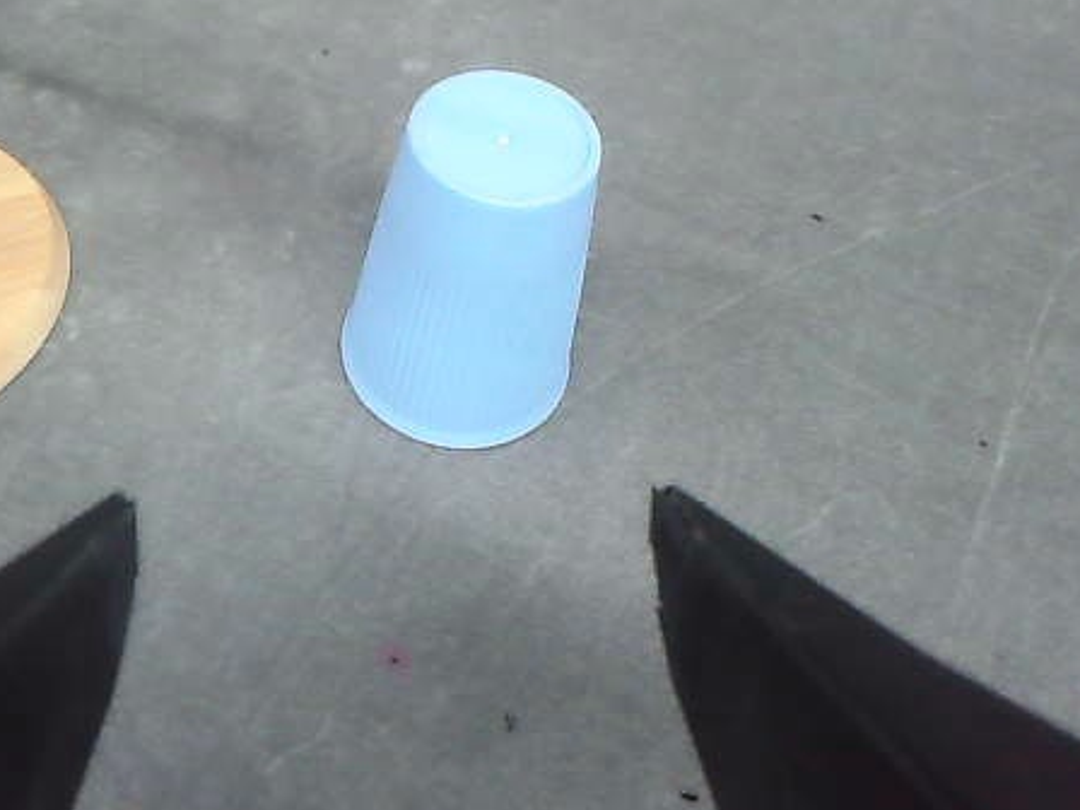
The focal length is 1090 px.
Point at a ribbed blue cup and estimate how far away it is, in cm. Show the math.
Pixel: (461, 317)
Edges: (441, 445), (499, 71)
Size in pixels = sqrt((499 - 441)**2 + (445 - 71)**2) = 378 px
Physical size ~ 12.7 cm
Depth = focal length * physical size / size in pixels = 1090 * 12.7 / 378 = 36.6 cm
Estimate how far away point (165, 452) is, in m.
0.362
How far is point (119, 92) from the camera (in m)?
0.470
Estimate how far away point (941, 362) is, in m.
0.419
